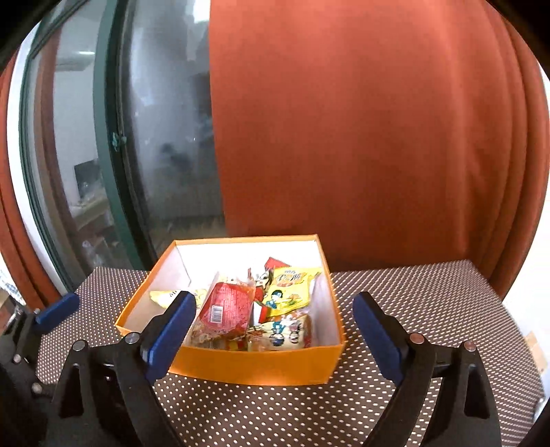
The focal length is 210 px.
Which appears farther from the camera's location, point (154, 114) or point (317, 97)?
point (154, 114)

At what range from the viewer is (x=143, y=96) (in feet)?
1.217

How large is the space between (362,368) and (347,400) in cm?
5.3

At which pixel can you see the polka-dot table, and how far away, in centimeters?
(430, 303), 31.3 centimeters

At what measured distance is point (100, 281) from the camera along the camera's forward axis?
388 millimetres

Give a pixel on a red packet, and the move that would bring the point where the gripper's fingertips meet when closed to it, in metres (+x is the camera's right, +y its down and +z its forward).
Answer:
(227, 306), offset (-0.058, 0.041, 0.104)

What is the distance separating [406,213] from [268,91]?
0.331 m

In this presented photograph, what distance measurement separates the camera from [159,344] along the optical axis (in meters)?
0.064

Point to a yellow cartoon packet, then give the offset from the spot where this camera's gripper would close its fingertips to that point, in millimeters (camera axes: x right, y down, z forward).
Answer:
(291,284), offset (19, 26, 157)

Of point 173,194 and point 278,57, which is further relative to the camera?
point 173,194

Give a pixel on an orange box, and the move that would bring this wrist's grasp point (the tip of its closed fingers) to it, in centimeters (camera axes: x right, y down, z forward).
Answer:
(261,367), offset (-1.7, 9.3, 5.7)

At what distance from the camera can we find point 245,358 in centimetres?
17.7

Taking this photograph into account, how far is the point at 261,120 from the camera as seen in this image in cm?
29.6

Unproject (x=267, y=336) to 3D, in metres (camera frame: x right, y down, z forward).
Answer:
(-0.011, 0.115, 0.233)

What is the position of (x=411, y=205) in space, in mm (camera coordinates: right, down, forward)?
(260, -66, 350)

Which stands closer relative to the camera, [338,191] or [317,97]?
[317,97]

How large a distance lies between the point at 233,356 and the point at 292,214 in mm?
263

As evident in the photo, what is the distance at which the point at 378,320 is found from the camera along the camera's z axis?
3.13 inches

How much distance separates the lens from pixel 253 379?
0.689 ft

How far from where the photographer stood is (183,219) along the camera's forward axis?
555mm

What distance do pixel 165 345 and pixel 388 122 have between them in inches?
15.51
